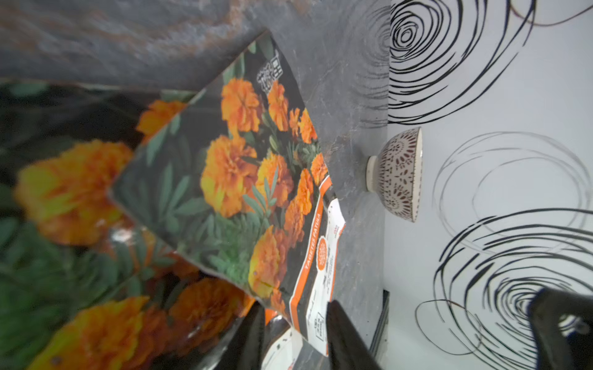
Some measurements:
Question: What's the approach distance from the fingertips to the bowl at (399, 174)?
A. 8.4 cm
B. 14.9 cm
Answer: B.

Question: Which way, and how far, should the hand shift sideways to be centered on the bowl?
A. 11.7 cm right
B. 11.7 cm left
Answer: A.

